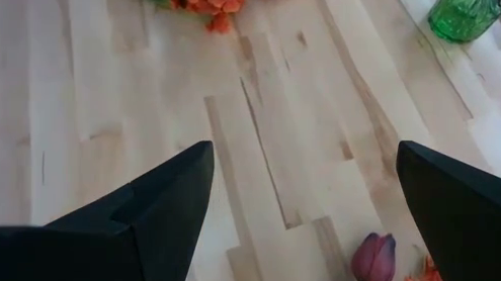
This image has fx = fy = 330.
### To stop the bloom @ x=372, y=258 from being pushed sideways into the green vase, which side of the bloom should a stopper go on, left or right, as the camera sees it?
right

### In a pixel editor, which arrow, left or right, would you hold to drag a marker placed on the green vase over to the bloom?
left

